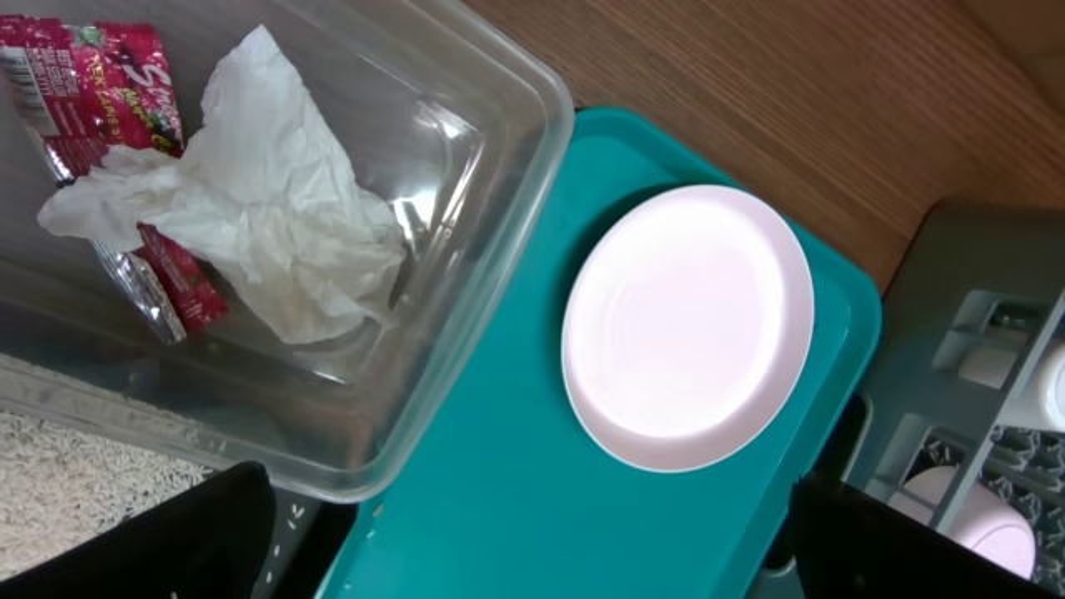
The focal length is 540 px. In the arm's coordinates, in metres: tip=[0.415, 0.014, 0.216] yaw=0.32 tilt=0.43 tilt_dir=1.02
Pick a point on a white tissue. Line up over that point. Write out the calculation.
White tissue: pixel (260, 202)
Where the gripper would land: (400, 292)
Error right in the image ≈ -0.064 m
Error up in the image ≈ 0.049 m
Image right, in the arm's axes = (cos(yaw), sin(yaw)) = (cos(0.32), sin(0.32)) = (0.949, 0.315)
Image up, in the arm's axes = (-sin(yaw), cos(yaw)) = (-0.315, 0.949)
Move = error right × image right + error up × image up = -0.064 × (0.949, 0.315) + 0.049 × (-0.315, 0.949) = (-0.076, 0.026) m
New position = tip + move = (0.415, 0.014) + (-0.076, 0.026) = (0.339, 0.040) m
Distance to move = √((-0.076)² + 0.026²) = 0.080 m
Lined up before moving (within 0.02 m)? 0.080 ≥ 0.02, so no
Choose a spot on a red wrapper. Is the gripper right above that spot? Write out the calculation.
Red wrapper: pixel (87, 74)
Where the gripper would land: (400, 292)
Error right in the image ≈ -0.126 m
Error up in the image ≈ 0.101 m
Image right, in the arm's axes = (cos(yaw), sin(yaw)) = (cos(0.32), sin(0.32)) = (0.949, 0.315)
Image up, in the arm's axes = (-sin(yaw), cos(yaw)) = (-0.315, 0.949)
Move = error right × image right + error up × image up = -0.126 × (0.949, 0.315) + 0.101 × (-0.315, 0.949) = (-0.151, 0.056) m
New position = tip + move = (0.415, 0.014) + (-0.151, 0.056) = (0.264, 0.070) m
Distance to move = √((-0.151)² + 0.056²) = 0.161 m
Lined up (within 0.02 m)? 0.161 ≥ 0.02, so no
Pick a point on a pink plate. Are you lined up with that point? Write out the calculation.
Pink plate: pixel (689, 310)
Where the gripper would land: (400, 292)
Error right in the image ≈ 0.185 m
Error up in the image ≈ -0.019 m
Image right, in the arm's axes = (cos(yaw), sin(yaw)) = (cos(0.32), sin(0.32)) = (0.949, 0.315)
Image up, in the arm's axes = (-sin(yaw), cos(yaw)) = (-0.315, 0.949)
Move = error right × image right + error up × image up = 0.185 × (0.949, 0.315) + (-0.019) × (-0.315, 0.949) = (0.182, 0.040) m
New position = tip + move = (0.415, 0.014) + (0.182, 0.040) = (0.597, 0.054) m
Distance to move = √(0.182² + 0.040²) = 0.186 m
Lined up (within 0.02 m)? 0.186 ≥ 0.02, so no
